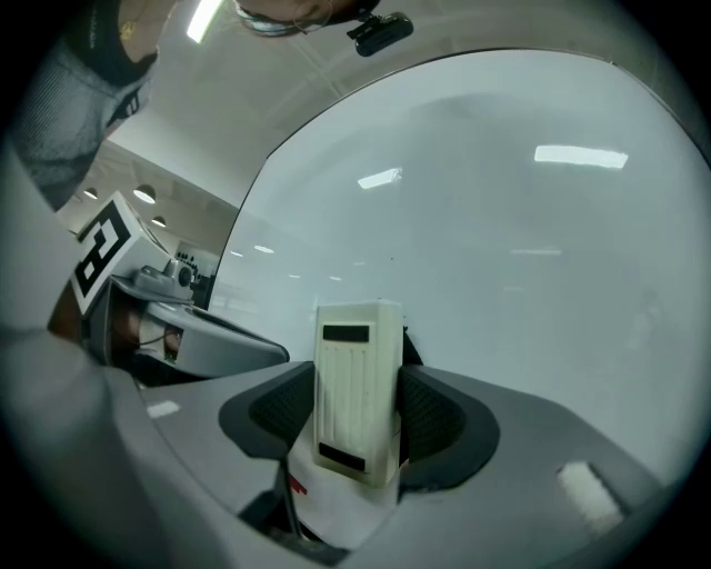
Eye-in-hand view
Please determine how far apart the eraser seen at (356, 388) and the surface at (226, 145) are. In inches, please.
I get 126.6 inches.
Please determine how far apart the surface at (222, 303) and the surface at (349, 221) are. In inches, please.
I get 19.9 inches.
Please determine how far apart the surface at (278, 249) and the surface at (240, 361) are. In inches, please.
I get 10.1 inches.
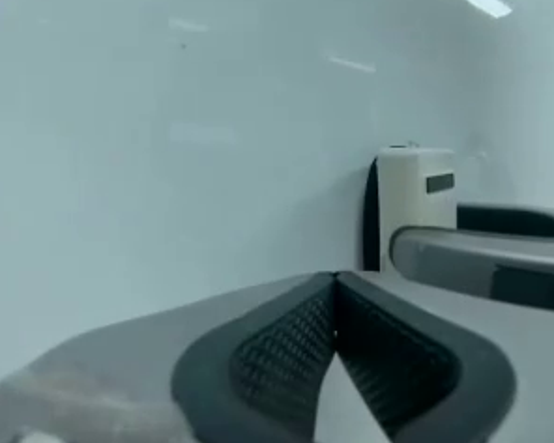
Please determine how far apart the eraser seen at (416, 202) and the surface at (102, 305) are. In inches, please.
I get 7.7 inches.
Please determine how far apart the surface at (463, 159) and the surface at (453, 221) are. In inches, please.
I get 5.7 inches.
Please determine how far apart the surface at (425, 251) and the surface at (446, 137) are. In inches, please.
I get 7.1 inches.
